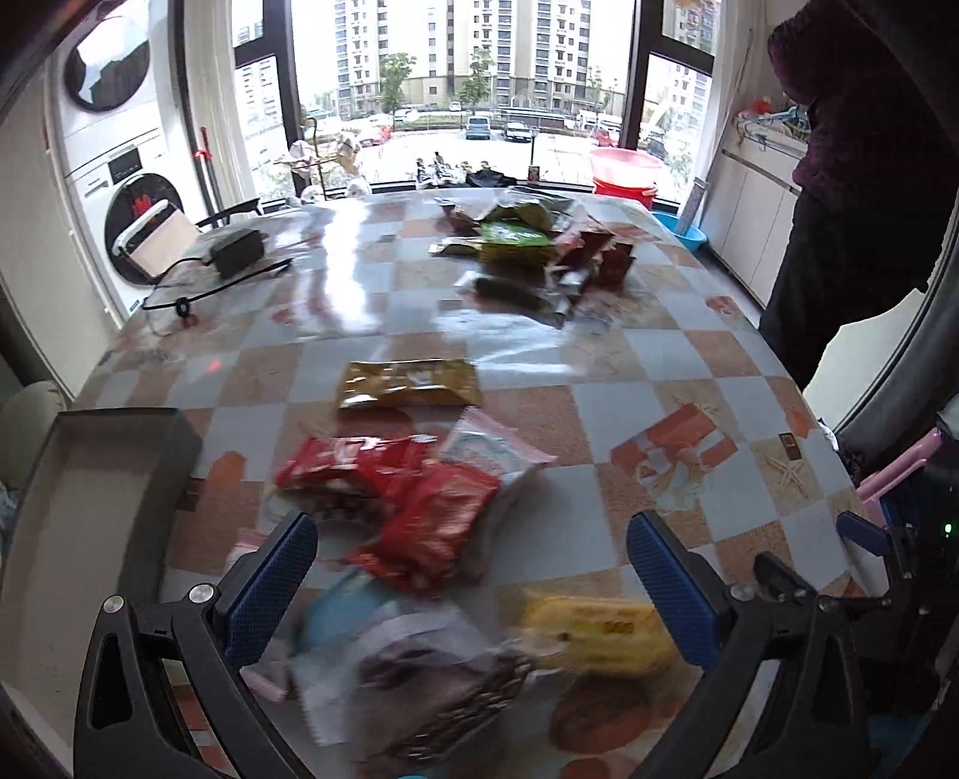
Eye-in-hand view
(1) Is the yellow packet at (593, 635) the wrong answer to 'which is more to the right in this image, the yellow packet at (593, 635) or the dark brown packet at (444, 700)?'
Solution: no
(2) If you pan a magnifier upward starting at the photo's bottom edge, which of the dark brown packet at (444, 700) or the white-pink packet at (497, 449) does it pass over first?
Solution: the dark brown packet
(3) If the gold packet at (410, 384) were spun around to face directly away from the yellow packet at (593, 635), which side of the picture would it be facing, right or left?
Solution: left
